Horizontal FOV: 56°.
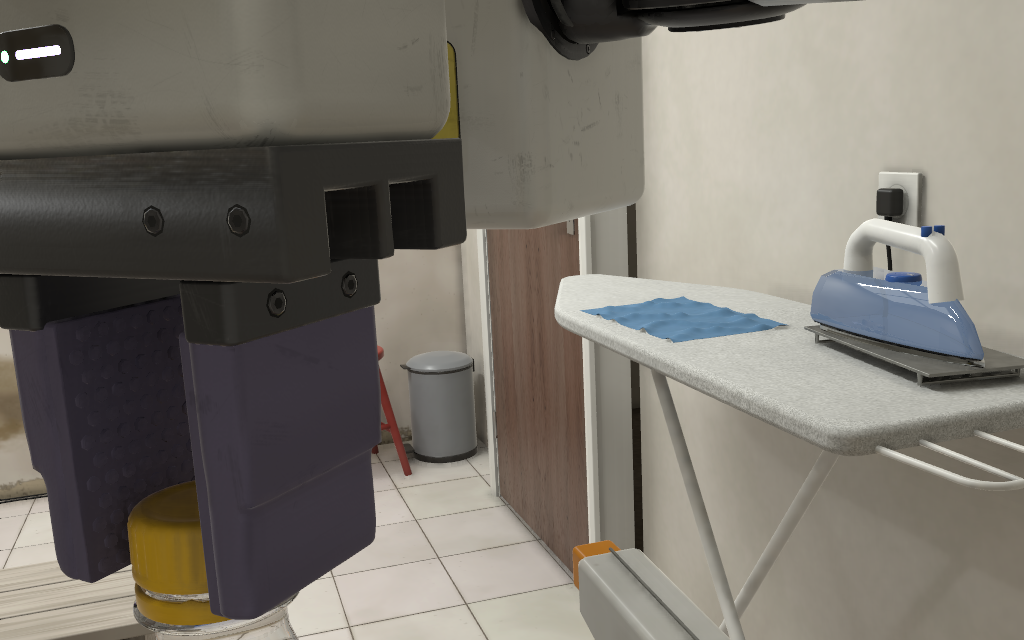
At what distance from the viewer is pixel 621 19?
0.50 metres

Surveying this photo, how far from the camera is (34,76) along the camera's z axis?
0.505ft

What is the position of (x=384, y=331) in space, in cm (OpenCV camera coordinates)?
(-49.4, 4.5, 371.9)

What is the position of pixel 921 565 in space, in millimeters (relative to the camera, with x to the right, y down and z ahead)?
(614, 368, 1439)

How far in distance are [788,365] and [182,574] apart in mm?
1068

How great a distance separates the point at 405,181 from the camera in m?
0.17

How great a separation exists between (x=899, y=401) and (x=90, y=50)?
0.98 metres

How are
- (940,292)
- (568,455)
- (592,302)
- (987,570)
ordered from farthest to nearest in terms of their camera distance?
1. (568,455)
2. (592,302)
3. (987,570)
4. (940,292)

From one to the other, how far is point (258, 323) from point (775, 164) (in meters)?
1.64

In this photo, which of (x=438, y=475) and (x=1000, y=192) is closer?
(x=1000, y=192)

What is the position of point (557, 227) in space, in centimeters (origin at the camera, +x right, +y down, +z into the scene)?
(11.5, -23.3, 241.9)

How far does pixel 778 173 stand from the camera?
1.68 m

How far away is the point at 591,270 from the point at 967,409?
1314 mm

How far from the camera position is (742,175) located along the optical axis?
5.886 feet

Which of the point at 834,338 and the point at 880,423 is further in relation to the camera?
the point at 834,338

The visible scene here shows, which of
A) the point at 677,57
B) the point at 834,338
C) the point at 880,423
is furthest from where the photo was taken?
the point at 677,57

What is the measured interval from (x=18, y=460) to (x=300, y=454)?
12.000 ft

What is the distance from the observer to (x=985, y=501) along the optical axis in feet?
4.28

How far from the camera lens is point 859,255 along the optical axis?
125.0 cm

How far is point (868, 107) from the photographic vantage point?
1.45 metres

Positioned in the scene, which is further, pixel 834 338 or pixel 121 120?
pixel 834 338

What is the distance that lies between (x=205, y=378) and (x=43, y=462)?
0.05 m

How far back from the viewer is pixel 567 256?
7.791ft
